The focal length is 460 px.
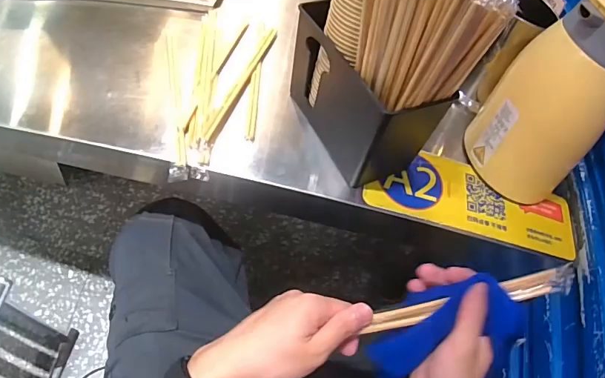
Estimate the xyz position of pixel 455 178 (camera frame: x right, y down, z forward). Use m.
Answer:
(0.192, -0.015, 0.550)

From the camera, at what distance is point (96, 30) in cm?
60.4

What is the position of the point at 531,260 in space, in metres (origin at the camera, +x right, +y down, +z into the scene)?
(0.383, 0.110, 0.684)

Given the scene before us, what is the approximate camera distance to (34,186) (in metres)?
1.213

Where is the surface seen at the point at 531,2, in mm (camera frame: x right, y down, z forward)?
(324, -268, 545)

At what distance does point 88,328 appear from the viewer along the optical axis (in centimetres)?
100.0

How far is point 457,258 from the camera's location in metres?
0.941

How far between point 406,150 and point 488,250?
43.9cm

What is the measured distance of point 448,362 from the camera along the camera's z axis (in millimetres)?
335

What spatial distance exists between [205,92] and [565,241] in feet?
1.653

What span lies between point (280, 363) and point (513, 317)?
0.661 ft

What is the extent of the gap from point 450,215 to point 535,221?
13.3cm

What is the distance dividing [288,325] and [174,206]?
0.343 metres

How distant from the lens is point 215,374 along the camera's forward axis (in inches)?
12.72

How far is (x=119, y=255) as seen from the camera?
604mm

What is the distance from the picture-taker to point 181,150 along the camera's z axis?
49.7 cm

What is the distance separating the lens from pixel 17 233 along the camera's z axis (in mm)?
1116
